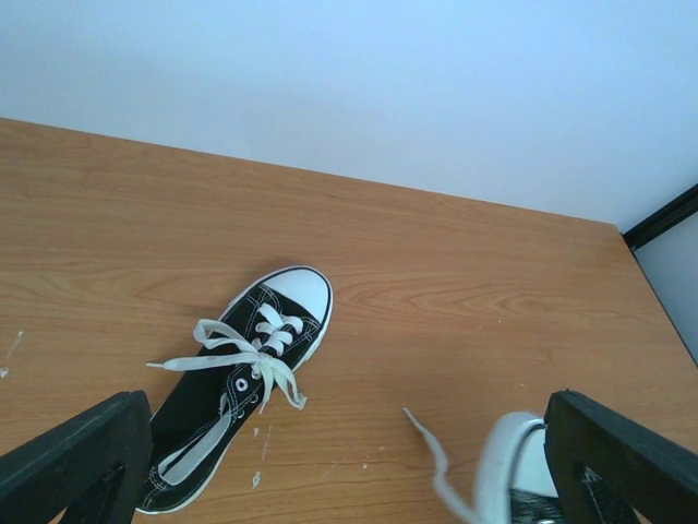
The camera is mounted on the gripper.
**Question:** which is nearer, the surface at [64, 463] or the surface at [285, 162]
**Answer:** surface at [64, 463]

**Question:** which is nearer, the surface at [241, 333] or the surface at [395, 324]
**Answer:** surface at [241, 333]

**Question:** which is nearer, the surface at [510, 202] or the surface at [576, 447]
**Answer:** surface at [576, 447]

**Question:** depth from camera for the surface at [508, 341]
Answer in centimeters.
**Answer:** 54

